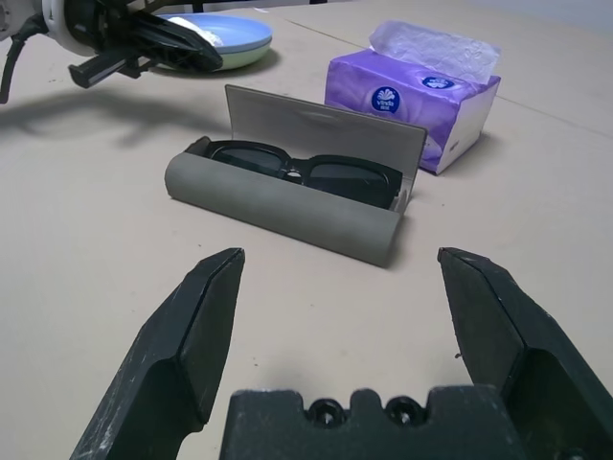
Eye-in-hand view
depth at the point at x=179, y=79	43.6 cm
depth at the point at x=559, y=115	43.5 cm
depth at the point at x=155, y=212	24.3 cm
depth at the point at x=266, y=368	16.6 cm
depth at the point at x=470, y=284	10.3 cm
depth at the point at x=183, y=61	29.1 cm
